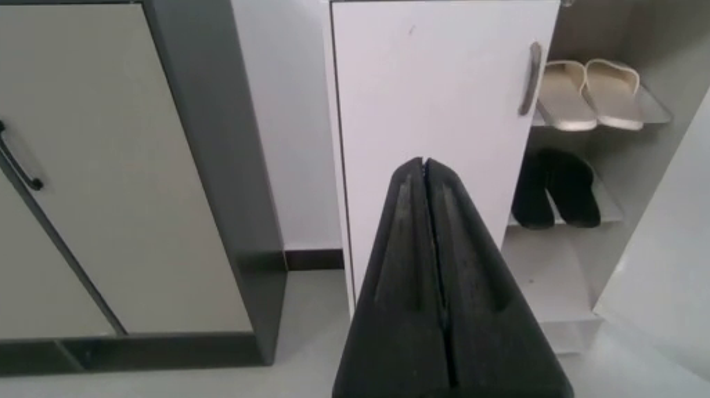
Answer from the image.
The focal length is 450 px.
Where along the depth axis is the surface at (361, 231), counting from the camera in metres? Use a full sentence.
Along the camera's viewing axis, the surface at (361, 231) is 0.642 m out.
How far would I have to move to get from the closed door @ (431, 91) to the surface at (421, 11) in a straight line in metres? Use a full sentence.
Measured point to point, the closed door @ (431, 91) and the surface at (421, 11) are 0.089 m apart.
which is nearer, the surface at (689, 93) or the surface at (274, 230)
Use a full sentence.
Of the two, the surface at (689, 93) and the surface at (274, 230), the one nearest the camera is the surface at (689, 93).
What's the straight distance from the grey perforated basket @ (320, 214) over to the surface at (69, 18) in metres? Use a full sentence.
No grey perforated basket in view, so I can't say.
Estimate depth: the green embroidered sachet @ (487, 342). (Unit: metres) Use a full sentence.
No green embroidered sachet in view, so I can't say.
